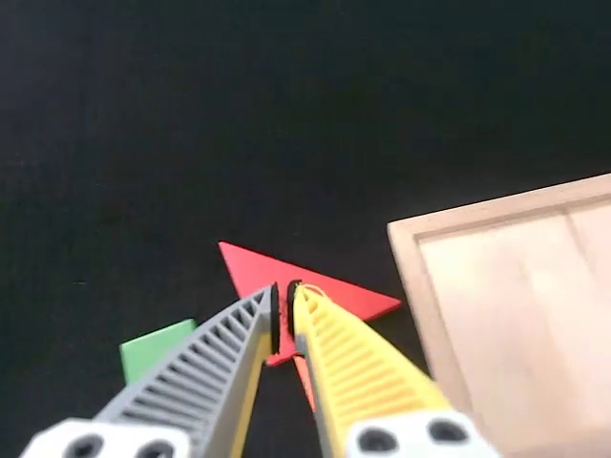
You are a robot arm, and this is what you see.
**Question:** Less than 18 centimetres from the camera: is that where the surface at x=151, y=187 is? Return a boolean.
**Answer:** false

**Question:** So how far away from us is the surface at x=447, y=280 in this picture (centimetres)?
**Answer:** Somewhere near 20.6 centimetres.

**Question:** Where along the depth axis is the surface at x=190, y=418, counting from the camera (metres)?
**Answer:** The depth is 0.078 metres.

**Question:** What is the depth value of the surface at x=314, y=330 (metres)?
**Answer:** The camera is 0.105 metres from the surface at x=314, y=330.

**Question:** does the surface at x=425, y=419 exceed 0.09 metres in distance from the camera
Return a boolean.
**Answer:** false

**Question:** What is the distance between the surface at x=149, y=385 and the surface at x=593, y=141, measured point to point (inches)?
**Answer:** Looks like 9.8 inches.

